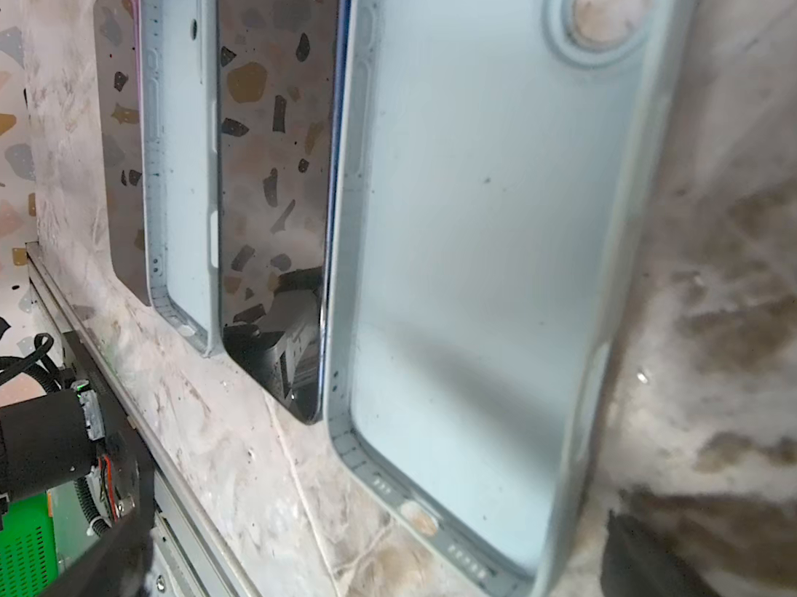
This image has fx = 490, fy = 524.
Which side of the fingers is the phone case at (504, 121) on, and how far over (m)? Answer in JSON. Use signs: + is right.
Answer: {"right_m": 0.028}
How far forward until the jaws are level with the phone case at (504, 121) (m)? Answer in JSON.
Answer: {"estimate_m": 0.041}
